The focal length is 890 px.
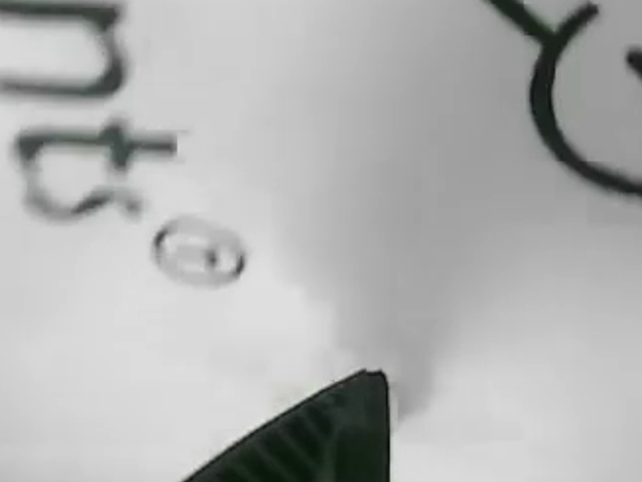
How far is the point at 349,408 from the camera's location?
0.400ft

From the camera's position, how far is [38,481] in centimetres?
17.2

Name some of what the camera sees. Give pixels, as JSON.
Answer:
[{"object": "white shirt", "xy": [292, 40]}]

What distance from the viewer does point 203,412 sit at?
0.533 ft

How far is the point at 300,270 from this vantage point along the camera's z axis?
0.477 feet

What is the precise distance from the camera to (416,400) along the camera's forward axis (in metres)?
0.155

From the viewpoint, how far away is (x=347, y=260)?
14.3 cm
